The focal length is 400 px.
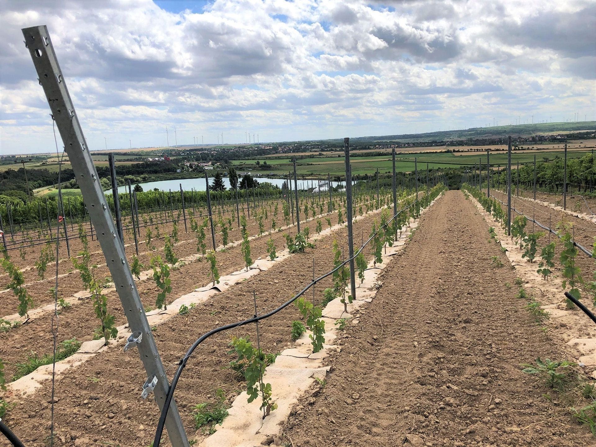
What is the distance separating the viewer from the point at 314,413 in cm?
375

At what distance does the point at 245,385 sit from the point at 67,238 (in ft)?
32.6

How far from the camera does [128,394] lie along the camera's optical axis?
169 inches

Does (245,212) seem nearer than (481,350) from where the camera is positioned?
No

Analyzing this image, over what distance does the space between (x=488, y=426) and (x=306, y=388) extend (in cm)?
170

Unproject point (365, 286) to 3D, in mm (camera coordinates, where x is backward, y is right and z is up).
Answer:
(-7781, 1303, -1225)

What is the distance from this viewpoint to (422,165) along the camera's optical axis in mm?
58125

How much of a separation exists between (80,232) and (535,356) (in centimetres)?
1505

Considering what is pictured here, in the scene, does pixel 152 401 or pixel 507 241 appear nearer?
pixel 152 401

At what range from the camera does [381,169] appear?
42.3 metres

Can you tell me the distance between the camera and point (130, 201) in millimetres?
11906

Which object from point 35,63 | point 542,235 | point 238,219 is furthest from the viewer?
point 238,219

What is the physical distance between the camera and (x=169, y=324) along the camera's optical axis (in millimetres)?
6137

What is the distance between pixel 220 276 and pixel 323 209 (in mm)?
17998

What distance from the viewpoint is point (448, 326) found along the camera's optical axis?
5.71 m

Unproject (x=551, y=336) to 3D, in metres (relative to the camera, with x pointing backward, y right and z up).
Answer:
(-4.96, 3.13, -1.39)

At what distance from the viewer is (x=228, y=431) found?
140 inches

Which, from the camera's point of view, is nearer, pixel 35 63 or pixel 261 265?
pixel 35 63

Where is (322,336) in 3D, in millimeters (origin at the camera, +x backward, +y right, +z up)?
(-4887, 293, -1378)

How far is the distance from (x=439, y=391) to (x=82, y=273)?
6.88 metres

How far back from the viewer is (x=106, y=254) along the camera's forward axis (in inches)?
87.8

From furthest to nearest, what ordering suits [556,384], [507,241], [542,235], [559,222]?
[507,241] > [542,235] > [559,222] > [556,384]

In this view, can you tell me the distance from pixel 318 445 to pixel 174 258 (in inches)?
301
